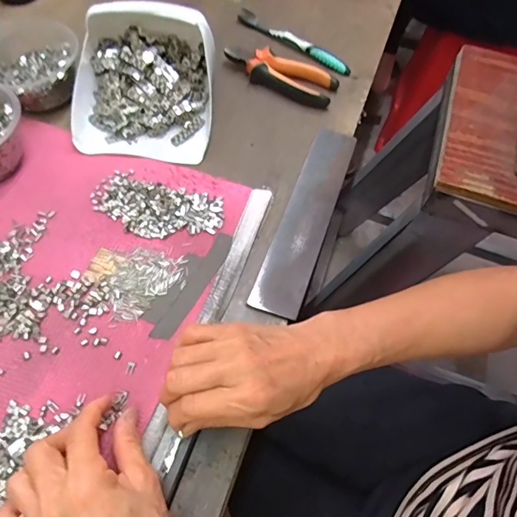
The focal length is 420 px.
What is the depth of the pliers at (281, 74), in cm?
54.9
